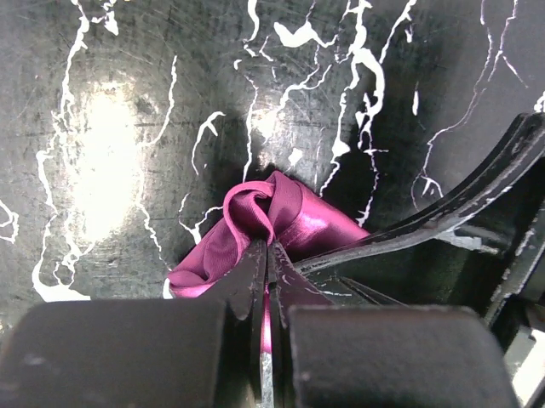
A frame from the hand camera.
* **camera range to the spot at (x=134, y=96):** 12 cm
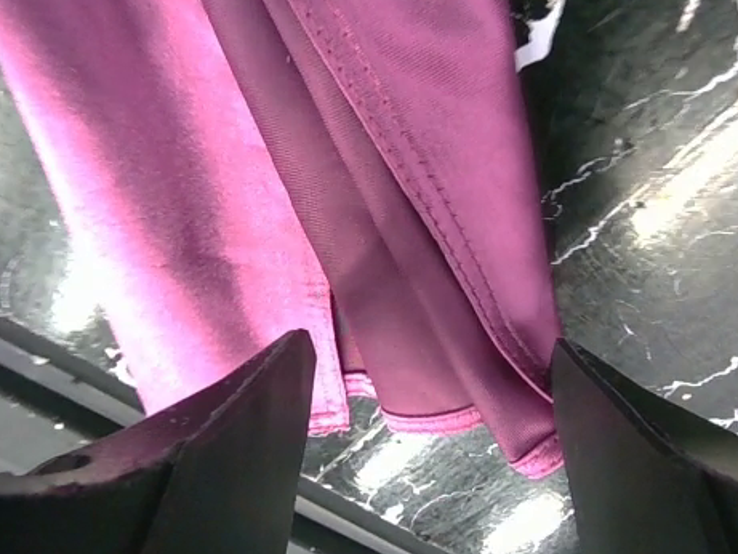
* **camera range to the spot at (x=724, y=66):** 12 cm
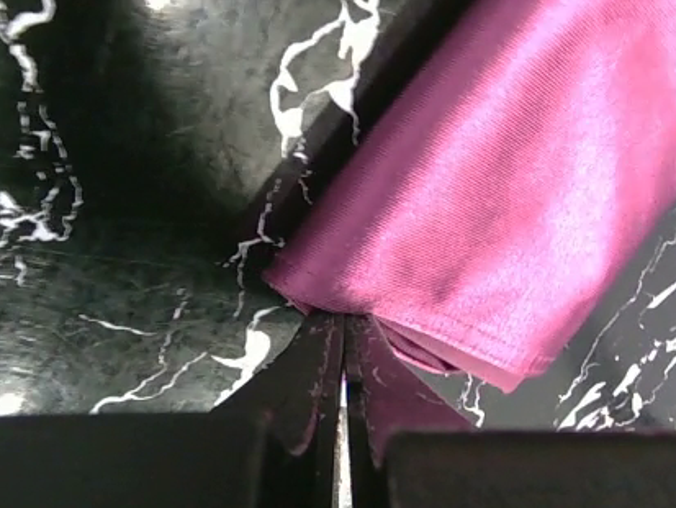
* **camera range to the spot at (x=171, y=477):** 4 cm
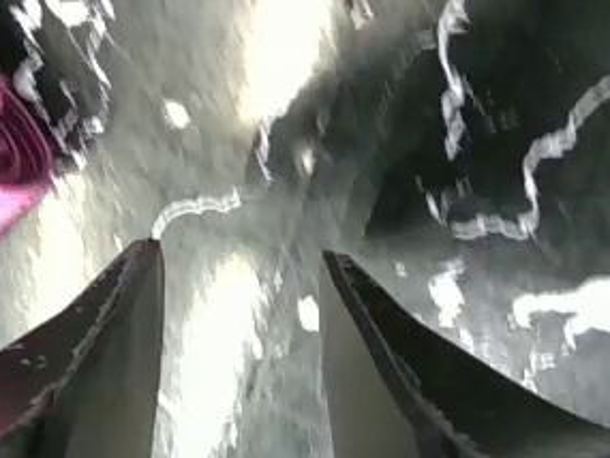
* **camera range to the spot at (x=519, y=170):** 14 cm
